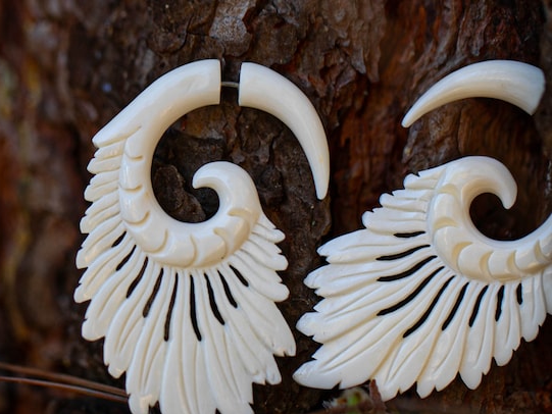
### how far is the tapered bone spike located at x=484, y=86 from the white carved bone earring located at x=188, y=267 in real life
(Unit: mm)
51

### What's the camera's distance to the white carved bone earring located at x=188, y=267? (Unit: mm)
148

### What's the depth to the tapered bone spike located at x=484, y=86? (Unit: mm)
146

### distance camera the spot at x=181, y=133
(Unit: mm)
156

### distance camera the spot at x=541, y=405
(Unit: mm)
160

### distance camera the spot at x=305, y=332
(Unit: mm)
150

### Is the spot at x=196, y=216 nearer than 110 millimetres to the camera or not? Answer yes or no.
no

